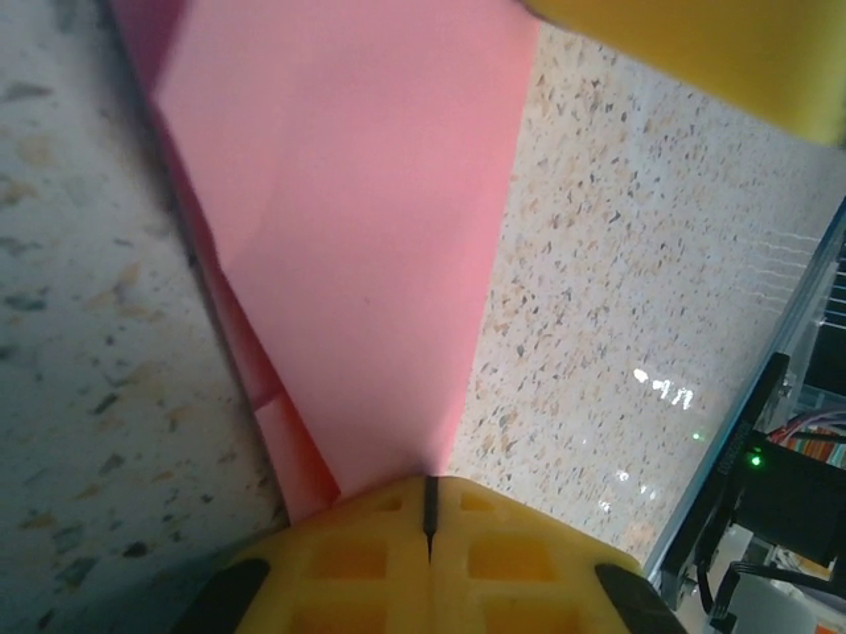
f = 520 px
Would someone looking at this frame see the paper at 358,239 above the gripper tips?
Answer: yes
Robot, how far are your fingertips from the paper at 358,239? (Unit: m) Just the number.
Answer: 0.052
